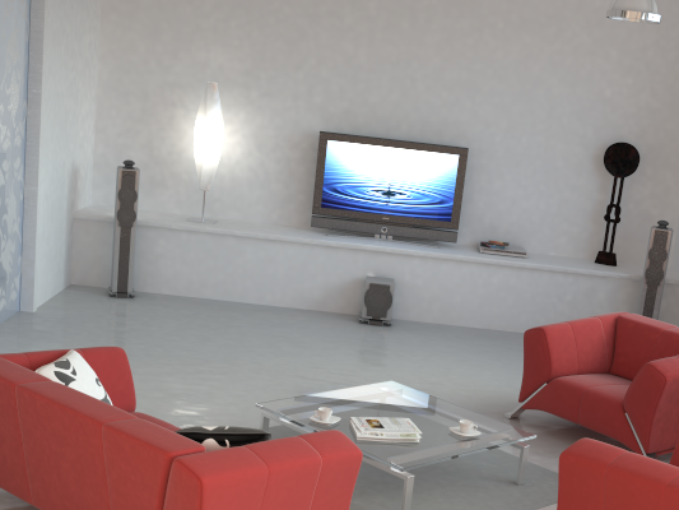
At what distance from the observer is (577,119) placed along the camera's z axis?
412 inches

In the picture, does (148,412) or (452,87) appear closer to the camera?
(148,412)

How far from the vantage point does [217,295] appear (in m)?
10.2

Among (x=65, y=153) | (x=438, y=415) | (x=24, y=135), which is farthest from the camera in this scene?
(x=65, y=153)

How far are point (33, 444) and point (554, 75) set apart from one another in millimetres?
6915

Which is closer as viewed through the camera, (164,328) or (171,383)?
(171,383)

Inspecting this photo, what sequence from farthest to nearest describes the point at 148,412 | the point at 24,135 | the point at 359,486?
1. the point at 24,135
2. the point at 148,412
3. the point at 359,486

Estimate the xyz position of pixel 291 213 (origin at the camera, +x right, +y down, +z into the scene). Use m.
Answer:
(-0.45, -0.38, 10.70)

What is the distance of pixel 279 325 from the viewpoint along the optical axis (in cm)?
951

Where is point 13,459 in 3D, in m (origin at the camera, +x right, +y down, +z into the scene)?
(-1.43, 0.90, 4.99)

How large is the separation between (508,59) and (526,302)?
2.23 metres

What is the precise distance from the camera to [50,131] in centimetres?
921

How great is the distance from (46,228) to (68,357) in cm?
419

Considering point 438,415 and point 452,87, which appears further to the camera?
point 452,87

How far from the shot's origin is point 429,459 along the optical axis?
5688mm

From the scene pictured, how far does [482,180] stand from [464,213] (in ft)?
1.15

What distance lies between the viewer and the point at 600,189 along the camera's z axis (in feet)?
34.6

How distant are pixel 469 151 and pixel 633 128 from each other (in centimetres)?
153

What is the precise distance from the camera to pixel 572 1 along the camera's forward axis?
10301mm

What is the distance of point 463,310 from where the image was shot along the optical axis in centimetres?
1018

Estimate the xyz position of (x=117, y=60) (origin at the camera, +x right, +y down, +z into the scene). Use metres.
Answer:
(-2.00, -1.75, 10.54)

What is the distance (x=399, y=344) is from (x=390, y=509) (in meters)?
3.60

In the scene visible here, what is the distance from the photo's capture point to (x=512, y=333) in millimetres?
10128
